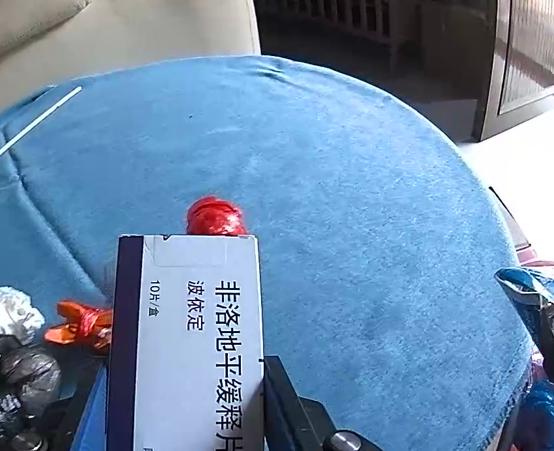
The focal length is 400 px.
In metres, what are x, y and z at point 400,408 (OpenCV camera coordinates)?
(0.083, 0.109, 0.224)

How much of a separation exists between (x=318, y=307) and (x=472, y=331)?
0.387 feet

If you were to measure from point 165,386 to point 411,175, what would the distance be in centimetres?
33.8

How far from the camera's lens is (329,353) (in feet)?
0.84

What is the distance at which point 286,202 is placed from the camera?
365mm

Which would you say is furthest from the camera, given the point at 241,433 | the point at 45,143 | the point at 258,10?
the point at 258,10

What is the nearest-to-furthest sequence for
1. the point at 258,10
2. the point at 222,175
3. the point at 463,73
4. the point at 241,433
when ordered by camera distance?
the point at 241,433 → the point at 222,175 → the point at 463,73 → the point at 258,10

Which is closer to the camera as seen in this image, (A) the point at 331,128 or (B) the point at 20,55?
(A) the point at 331,128

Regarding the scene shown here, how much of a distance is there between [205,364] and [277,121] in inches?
15.63

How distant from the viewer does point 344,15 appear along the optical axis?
1.85 m

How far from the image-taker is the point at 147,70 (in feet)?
2.13

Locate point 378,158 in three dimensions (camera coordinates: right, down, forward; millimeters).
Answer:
(107, -70, 404)

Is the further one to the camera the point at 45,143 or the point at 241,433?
the point at 45,143

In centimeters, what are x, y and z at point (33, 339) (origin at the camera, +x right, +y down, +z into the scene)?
(-19.4, 9.2, 26.9)

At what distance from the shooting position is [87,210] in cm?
38.5

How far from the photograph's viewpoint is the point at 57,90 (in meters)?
0.64

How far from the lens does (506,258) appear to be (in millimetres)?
300

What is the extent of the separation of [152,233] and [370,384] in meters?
0.23

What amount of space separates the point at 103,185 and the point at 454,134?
1440 millimetres

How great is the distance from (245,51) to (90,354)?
81.4 centimetres

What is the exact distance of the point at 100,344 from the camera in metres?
0.25

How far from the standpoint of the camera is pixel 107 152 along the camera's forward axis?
0.46 meters

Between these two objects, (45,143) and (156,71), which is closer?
(45,143)
